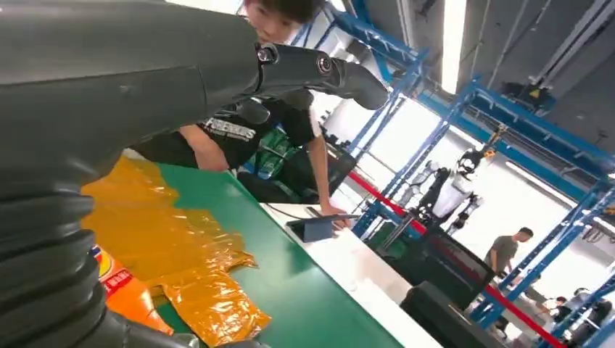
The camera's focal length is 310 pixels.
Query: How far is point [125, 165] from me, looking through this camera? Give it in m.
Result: 0.580 meters
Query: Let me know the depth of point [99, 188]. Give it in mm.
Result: 482 millimeters
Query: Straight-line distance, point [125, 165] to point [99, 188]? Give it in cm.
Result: 10.7 centimeters
